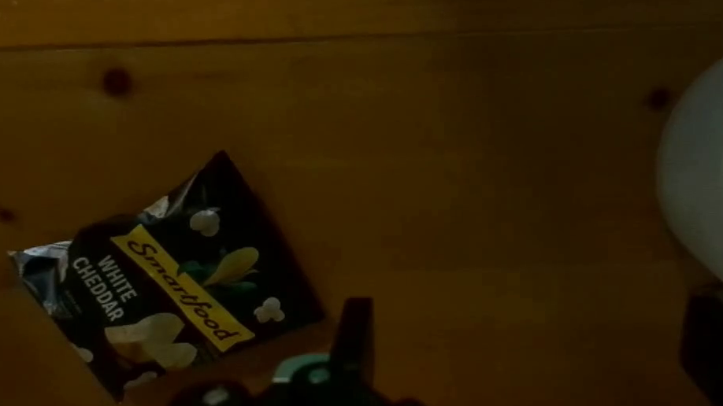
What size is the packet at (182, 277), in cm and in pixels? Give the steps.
Actual span ≈ 14.5 cm
Edges: (63, 334), (277, 232)
Span in the image = √((277 − 63)² + (334 − 232)²) = 237 px
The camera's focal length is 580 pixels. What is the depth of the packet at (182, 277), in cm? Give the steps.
Distance = focal length × actual span / span in the image = 580 × 14.5 / 237 = 35.5 cm
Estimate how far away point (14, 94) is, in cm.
36.2
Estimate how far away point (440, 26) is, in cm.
35.2
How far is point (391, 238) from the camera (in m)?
0.39
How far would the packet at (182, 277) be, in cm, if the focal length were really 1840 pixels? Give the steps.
Distance = focal length × actual span / span in the image = 1840 × 14.5 / 237 = 112.6 cm
